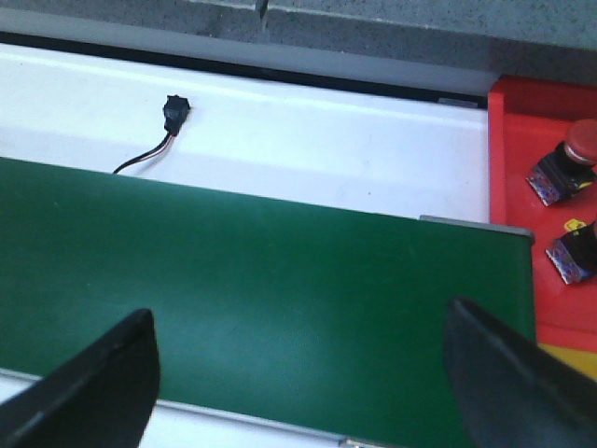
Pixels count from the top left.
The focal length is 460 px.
Q: depth from camera for point (361, 386)
A: 27.3 cm.
Q: What's the distance from my viewpoint to point (511, 55)?
A: 38.5 cm.
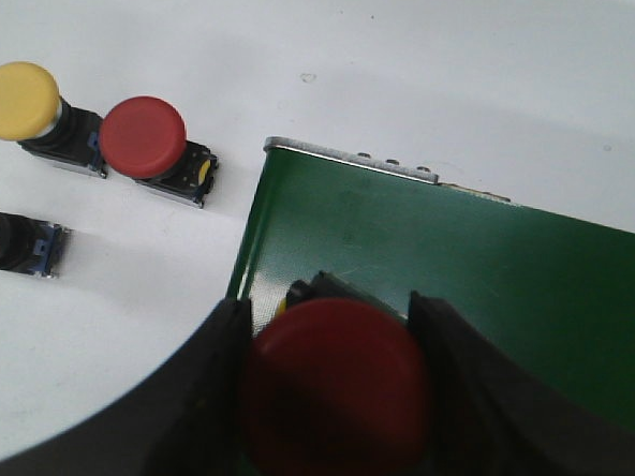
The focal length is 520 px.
Q: depth from camera for point (458, 273)
A: 22.9 cm.
Q: What's the distance from my viewpoint to point (544, 16)?
A: 32.1 cm.
